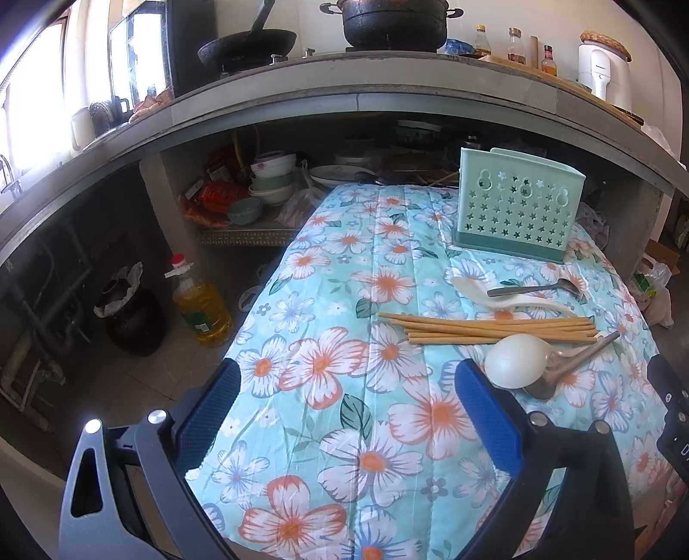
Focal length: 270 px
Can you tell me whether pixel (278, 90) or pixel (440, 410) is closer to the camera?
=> Pixel (440, 410) is closest.
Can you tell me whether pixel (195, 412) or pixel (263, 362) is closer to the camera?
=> Pixel (195, 412) is closest.
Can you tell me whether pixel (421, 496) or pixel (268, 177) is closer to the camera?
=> Pixel (421, 496) is closest.
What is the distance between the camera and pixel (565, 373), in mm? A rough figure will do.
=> It's roughly 180 mm from the lens.
